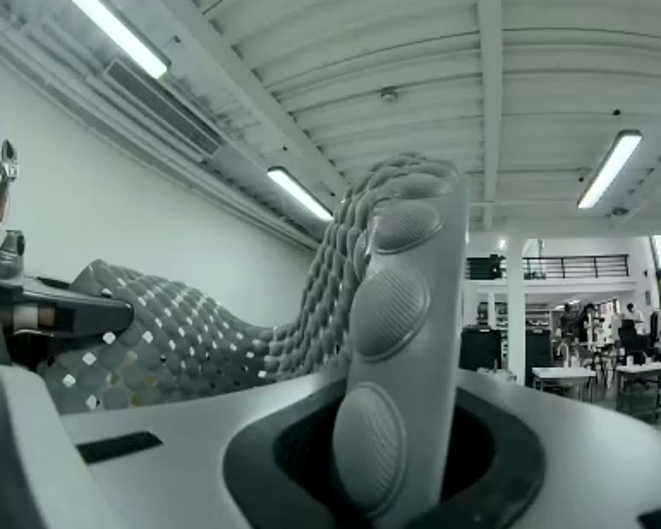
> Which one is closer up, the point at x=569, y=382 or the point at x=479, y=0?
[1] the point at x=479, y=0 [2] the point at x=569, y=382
1
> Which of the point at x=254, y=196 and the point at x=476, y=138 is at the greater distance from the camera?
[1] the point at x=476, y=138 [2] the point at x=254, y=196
2
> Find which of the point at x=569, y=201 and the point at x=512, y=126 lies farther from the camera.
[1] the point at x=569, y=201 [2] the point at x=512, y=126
1
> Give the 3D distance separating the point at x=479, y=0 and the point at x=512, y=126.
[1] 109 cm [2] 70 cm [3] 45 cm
1
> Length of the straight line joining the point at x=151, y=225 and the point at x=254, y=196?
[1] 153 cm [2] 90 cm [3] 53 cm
1
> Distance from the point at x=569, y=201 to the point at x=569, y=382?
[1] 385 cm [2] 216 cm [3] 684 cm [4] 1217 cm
2
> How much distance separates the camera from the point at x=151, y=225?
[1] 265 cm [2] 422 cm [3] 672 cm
1
